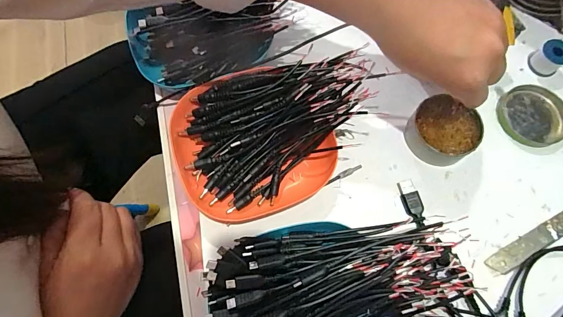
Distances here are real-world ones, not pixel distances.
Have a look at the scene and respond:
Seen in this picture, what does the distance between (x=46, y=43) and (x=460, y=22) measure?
113.5 cm

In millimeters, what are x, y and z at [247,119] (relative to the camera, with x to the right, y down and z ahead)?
(-32, -36, 318)

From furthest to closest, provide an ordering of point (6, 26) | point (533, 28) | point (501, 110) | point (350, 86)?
point (6, 26) → point (533, 28) → point (501, 110) → point (350, 86)

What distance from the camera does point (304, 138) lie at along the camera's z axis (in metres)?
0.310

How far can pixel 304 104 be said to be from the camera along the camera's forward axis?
31.0cm

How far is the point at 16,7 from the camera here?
9.74 inches

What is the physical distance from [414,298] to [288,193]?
136mm

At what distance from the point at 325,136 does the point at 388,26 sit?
107 mm

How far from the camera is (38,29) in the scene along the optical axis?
0.977 m

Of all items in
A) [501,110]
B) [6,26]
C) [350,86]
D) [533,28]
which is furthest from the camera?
[6,26]

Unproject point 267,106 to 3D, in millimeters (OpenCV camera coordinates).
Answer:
(-13, -48, 317)

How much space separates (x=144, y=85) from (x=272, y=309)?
278mm

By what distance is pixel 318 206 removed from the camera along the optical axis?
318mm

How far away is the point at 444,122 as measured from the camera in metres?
0.328

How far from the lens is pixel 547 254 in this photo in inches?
11.87

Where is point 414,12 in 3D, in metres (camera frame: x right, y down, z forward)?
(0.093, -0.103, 0.240)

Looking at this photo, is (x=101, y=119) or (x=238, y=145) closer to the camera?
(x=238, y=145)

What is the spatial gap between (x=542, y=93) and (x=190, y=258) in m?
0.390

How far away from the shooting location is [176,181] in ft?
1.075

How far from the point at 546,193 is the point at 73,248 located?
41.7 centimetres

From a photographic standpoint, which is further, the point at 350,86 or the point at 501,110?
the point at 501,110

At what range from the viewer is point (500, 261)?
299 mm

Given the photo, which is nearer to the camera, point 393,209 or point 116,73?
point 393,209
